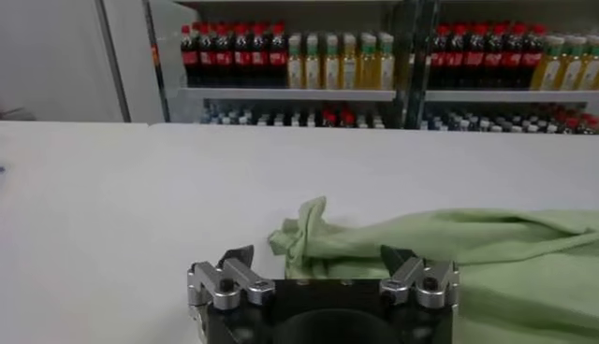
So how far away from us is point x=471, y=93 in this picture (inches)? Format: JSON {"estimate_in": 47.1}
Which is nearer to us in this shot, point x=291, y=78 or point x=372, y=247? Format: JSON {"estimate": "point x=372, y=247"}
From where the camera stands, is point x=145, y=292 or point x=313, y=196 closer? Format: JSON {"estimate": "point x=145, y=292"}
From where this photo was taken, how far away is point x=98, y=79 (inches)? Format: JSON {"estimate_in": 76.4}
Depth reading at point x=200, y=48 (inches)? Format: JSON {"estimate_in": 48.4}
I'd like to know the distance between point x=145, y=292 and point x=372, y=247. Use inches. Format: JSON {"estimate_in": 7.6}
